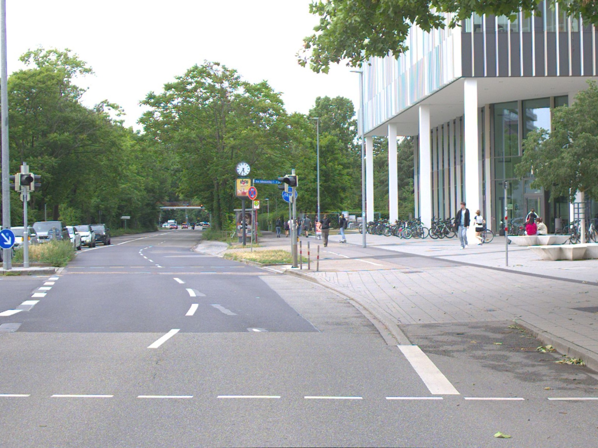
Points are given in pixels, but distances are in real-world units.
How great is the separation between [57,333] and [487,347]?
230 inches

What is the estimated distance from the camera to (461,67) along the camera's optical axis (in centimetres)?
6324

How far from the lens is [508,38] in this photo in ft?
203

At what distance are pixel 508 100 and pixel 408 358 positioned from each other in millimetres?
63635

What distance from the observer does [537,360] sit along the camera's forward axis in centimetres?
1431

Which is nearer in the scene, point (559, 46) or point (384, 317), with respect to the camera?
point (384, 317)

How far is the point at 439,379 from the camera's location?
12.4 metres

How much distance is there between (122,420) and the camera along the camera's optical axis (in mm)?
9761

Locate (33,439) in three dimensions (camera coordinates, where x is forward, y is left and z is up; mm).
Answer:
(8913, 1844, -1486)

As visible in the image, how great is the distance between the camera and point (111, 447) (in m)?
8.56

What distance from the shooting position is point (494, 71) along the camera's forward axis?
2440 inches

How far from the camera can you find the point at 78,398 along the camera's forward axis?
10.9 m

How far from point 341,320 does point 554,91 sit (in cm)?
5343

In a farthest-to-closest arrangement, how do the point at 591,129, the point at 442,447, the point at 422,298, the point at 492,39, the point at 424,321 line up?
the point at 492,39 → the point at 591,129 → the point at 422,298 → the point at 424,321 → the point at 442,447

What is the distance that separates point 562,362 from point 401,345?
2365mm

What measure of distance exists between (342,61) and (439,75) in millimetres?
52515

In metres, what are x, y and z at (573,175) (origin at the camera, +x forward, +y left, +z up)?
(46.76, -10.06, 1.77)

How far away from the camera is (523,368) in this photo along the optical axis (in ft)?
44.1

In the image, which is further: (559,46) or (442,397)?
(559,46)

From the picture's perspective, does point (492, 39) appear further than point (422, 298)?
Yes

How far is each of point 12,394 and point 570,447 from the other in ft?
16.5

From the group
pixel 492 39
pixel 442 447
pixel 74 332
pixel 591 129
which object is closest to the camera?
pixel 442 447

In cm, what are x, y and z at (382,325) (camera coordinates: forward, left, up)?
(1922, -126, -151)
